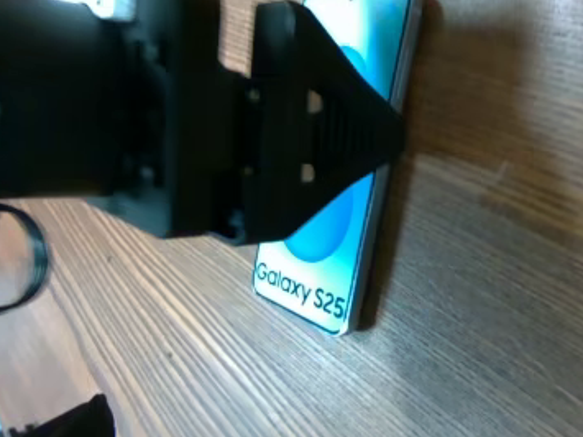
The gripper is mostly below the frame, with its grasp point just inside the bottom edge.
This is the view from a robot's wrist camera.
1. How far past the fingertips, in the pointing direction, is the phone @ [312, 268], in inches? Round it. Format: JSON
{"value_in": 5}
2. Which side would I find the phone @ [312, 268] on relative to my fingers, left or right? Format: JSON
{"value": "left"}
